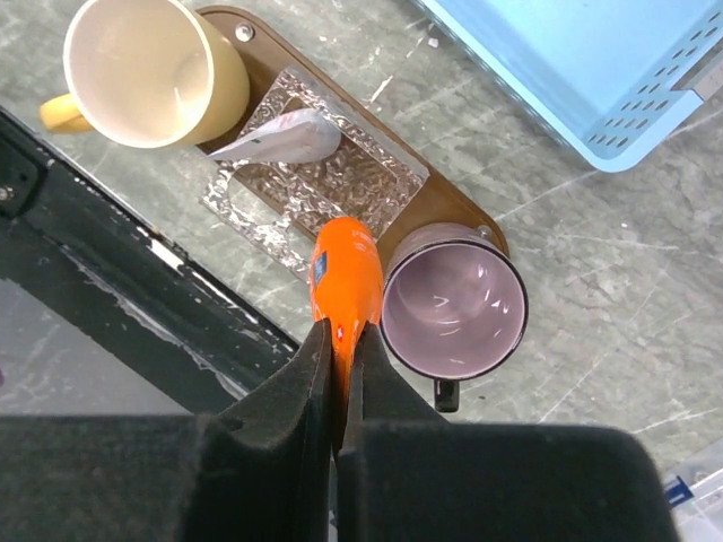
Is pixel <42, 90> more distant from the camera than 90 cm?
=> No
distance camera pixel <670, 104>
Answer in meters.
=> Around 0.281 m.
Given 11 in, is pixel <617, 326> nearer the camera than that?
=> No
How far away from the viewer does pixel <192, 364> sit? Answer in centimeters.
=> I'd say 44.3 cm.
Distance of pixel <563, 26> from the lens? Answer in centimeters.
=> It's roughly 34.2 cm from the lens.
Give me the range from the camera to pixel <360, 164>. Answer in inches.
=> About 14.3 in.
